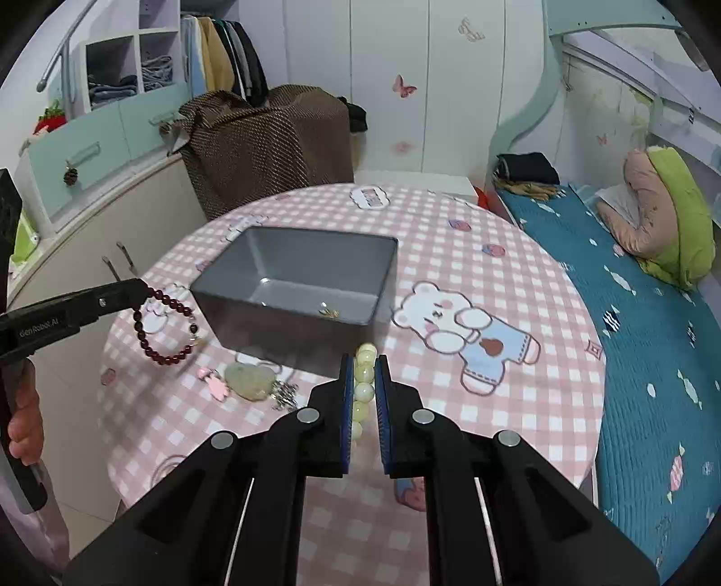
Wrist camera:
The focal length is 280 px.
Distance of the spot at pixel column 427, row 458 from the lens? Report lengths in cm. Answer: 6.5 centimeters, roughly.
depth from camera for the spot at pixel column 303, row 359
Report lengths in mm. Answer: Looks like 196 millimeters.
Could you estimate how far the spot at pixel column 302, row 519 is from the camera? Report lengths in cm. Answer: Its depth is about 12.4 centimeters.
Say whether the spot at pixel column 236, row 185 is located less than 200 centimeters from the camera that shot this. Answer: Yes
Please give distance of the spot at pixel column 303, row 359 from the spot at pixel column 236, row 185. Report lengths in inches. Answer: About 34.9 inches apart.
